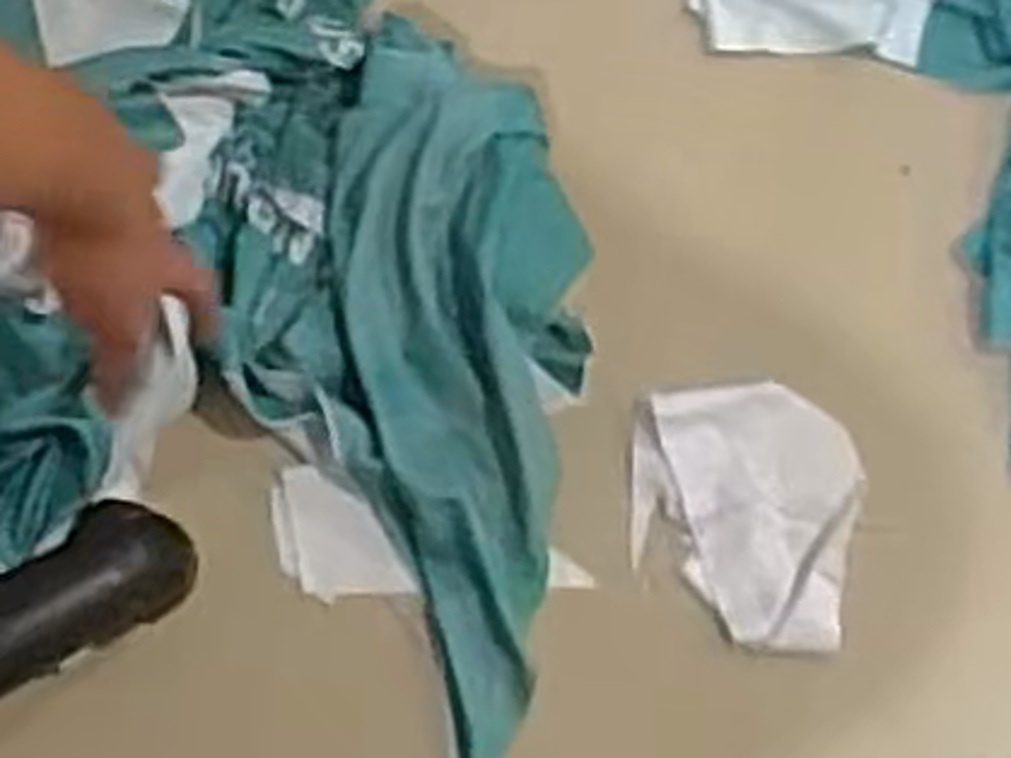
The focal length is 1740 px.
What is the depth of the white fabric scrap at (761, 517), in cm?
88.7
